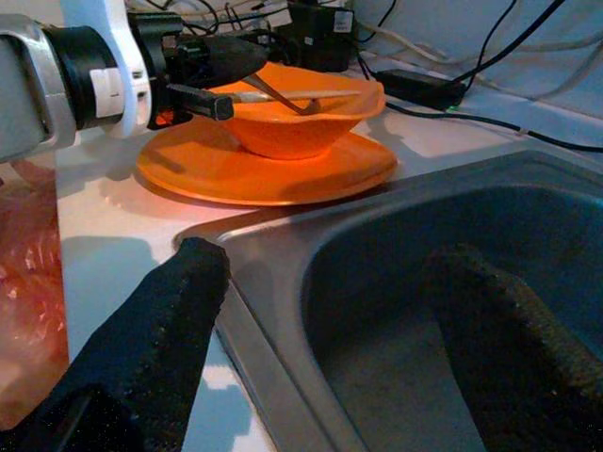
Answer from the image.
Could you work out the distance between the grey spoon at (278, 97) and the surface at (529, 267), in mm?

302 mm.

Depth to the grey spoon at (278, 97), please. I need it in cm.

32.5 cm.

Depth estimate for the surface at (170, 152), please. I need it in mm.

343 mm.

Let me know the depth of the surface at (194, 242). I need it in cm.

9.7 cm.

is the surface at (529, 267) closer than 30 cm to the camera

No.

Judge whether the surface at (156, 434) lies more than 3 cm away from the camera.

Yes.

